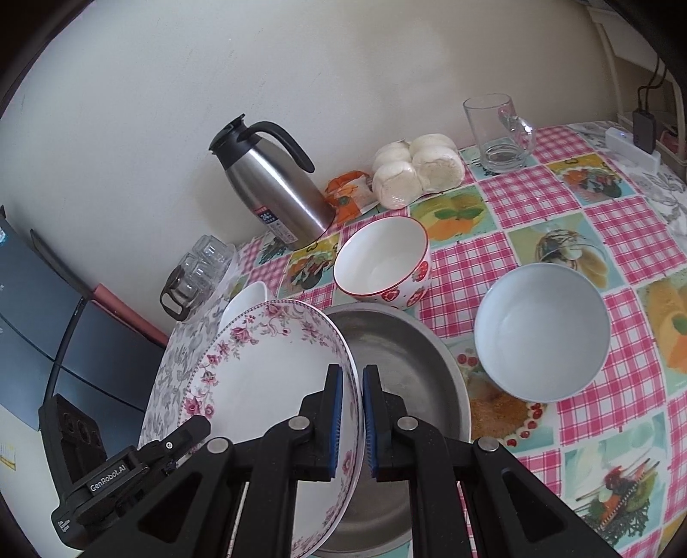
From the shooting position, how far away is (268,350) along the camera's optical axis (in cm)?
19.5

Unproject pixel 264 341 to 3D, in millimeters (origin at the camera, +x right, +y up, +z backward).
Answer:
(-65, -30, -196)

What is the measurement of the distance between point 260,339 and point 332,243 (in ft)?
0.950

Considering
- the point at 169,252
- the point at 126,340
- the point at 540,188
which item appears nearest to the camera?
the point at 540,188

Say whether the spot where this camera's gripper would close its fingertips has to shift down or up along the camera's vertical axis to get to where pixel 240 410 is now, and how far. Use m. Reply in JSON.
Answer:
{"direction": "down", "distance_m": 0.053}

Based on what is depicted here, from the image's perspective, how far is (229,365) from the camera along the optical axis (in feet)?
0.671

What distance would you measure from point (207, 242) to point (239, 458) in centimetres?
68.6

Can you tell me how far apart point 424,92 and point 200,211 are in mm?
650

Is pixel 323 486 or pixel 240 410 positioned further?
pixel 240 410

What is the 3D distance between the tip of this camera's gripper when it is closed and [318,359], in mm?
39

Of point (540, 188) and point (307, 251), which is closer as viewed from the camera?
point (540, 188)

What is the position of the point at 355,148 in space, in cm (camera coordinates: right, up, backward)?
(1.5, 32.2, -48.5)

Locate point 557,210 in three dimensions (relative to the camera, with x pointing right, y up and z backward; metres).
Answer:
(0.262, 0.116, -0.238)

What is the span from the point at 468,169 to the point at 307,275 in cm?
33.2

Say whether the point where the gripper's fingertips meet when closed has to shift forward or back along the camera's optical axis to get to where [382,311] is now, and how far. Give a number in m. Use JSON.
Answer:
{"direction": "forward", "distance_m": 0.101}

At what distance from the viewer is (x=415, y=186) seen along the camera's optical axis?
1.193 ft

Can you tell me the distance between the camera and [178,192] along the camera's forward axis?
588mm

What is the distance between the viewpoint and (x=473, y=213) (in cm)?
31.1

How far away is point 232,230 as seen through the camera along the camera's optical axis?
0.700 metres

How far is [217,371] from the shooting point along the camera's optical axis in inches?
8.02

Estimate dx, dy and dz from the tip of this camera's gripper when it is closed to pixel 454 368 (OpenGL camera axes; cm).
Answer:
(7.3, -1.0, -4.2)

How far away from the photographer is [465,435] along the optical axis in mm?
143

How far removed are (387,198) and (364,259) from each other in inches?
4.94

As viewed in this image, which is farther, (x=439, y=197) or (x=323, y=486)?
(x=439, y=197)

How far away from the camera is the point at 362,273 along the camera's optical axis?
33.2 cm

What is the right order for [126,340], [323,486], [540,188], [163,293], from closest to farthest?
[323,486], [540,188], [163,293], [126,340]

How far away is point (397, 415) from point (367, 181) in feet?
1.506
